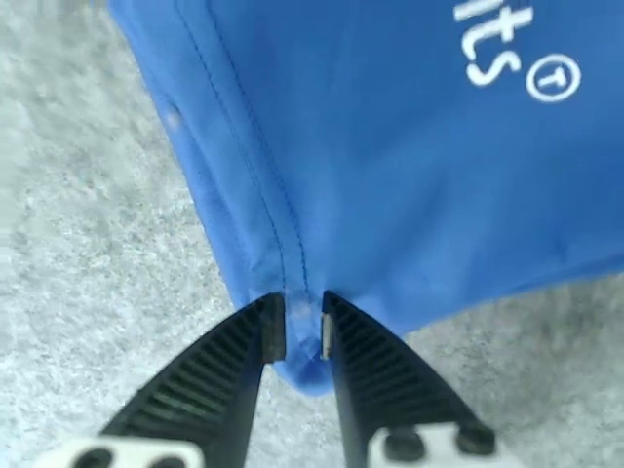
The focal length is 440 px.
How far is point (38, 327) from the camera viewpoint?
0.473 feet

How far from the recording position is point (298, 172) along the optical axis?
116 mm

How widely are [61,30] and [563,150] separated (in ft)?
0.415

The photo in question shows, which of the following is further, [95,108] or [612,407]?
[612,407]

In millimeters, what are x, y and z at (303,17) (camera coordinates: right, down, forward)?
(0, -47, 98)

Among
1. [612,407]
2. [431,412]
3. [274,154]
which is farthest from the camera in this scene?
[612,407]

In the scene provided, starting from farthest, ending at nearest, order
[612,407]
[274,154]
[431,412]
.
[612,407]
[274,154]
[431,412]

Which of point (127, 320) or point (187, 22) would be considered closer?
point (187, 22)

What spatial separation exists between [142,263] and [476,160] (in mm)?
101

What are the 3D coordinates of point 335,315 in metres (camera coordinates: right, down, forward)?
(0.008, 0.022, 0.114)

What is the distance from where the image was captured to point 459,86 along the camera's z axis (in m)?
0.111

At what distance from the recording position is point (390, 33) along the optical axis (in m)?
0.102

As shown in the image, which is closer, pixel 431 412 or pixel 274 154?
pixel 431 412

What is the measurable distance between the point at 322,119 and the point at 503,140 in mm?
49

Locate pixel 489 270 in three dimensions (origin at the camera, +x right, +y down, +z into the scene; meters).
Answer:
(0.057, 0.012, 0.136)

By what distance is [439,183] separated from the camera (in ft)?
0.401

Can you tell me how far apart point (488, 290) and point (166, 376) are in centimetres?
9.9

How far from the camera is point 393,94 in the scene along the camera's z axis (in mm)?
109

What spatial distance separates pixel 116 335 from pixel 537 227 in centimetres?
13.7

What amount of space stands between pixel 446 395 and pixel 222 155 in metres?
0.073

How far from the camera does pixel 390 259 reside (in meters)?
0.132

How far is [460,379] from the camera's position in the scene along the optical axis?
0.563ft

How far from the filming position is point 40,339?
14.6cm
